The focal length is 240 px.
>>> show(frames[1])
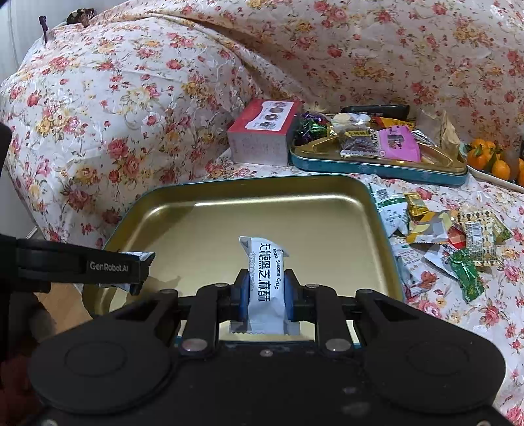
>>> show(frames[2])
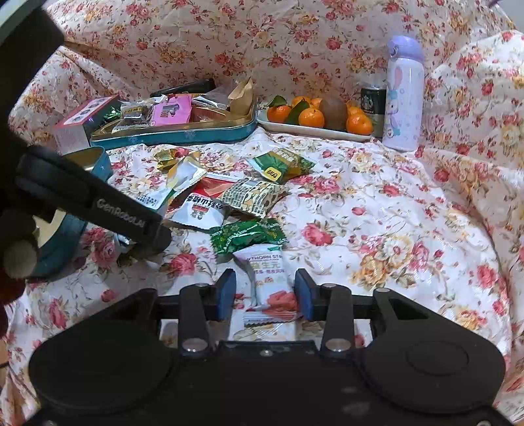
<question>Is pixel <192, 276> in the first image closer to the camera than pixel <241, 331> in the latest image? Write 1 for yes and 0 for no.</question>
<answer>0</answer>
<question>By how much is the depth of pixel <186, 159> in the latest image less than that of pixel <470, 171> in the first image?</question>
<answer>6.2 centimetres</answer>
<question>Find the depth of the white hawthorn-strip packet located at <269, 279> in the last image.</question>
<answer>13.7 centimetres</answer>
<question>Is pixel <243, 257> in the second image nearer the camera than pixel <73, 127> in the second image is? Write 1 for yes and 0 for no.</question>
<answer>1</answer>
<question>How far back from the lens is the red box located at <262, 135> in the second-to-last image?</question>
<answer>36.9 centimetres</answer>
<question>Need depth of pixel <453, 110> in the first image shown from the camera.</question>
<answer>36.3 centimetres</answer>
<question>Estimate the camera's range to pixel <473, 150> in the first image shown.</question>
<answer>31.6 centimetres</answer>
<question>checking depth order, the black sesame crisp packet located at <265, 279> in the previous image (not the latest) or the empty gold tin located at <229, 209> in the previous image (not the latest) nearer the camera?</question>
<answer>the black sesame crisp packet</answer>
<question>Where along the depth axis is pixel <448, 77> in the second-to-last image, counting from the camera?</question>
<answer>31.4 centimetres</answer>
